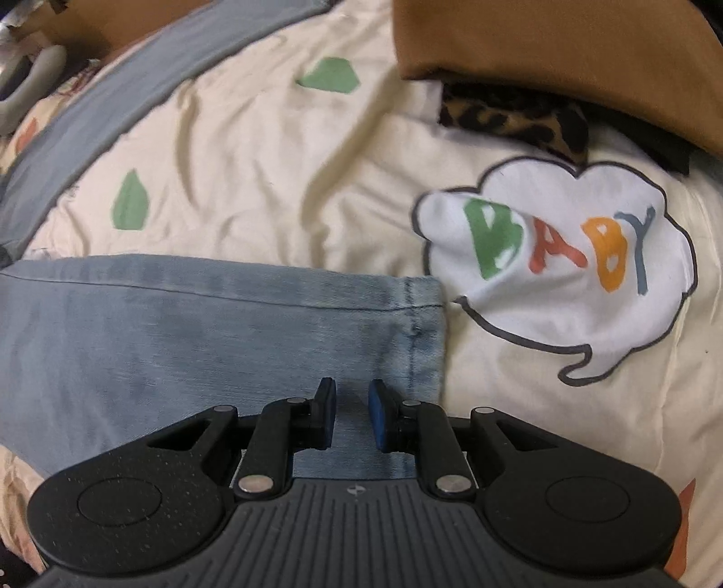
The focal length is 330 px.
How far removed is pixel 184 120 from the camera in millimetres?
243

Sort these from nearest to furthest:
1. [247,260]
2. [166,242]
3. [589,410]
[589,410], [247,260], [166,242]

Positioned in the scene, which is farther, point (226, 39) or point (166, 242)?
point (226, 39)

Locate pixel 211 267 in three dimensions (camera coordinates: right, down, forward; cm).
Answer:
(-9.0, -2.5, 18.5)

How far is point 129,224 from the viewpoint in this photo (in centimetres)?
24.2

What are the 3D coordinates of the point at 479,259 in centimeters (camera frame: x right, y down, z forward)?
(5.7, -2.4, 15.1)

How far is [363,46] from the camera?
21.3cm

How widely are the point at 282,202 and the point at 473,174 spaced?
0.114 m

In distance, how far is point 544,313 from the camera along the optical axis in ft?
0.465

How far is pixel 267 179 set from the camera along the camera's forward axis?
0.205 m

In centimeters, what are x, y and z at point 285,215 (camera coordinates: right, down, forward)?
(-4.4, -5.4, 18.4)

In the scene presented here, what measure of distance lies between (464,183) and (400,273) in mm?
65

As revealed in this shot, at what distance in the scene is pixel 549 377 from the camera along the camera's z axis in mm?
139

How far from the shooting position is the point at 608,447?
0.122 m

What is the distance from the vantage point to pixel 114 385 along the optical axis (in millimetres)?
197

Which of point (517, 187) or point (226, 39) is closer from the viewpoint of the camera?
point (517, 187)

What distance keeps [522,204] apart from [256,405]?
183 mm

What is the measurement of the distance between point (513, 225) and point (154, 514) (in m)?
0.166

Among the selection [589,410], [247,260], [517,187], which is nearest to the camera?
[589,410]

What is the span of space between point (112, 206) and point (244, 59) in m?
0.200

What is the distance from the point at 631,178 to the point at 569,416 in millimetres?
145

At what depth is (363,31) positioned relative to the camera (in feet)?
0.714
